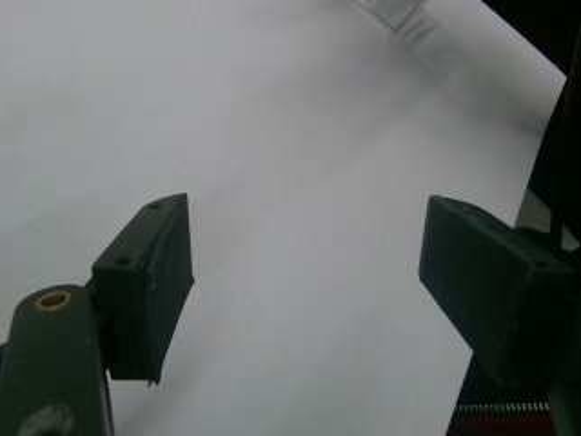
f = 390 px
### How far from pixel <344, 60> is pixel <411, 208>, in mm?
124 mm.

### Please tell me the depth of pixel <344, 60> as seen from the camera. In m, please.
0.292 m.

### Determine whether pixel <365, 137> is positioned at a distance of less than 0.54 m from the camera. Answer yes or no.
Yes.

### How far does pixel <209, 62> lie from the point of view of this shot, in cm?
22.7 cm.

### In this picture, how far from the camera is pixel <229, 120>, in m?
0.213 m.

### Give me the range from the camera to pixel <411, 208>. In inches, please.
9.7 in.

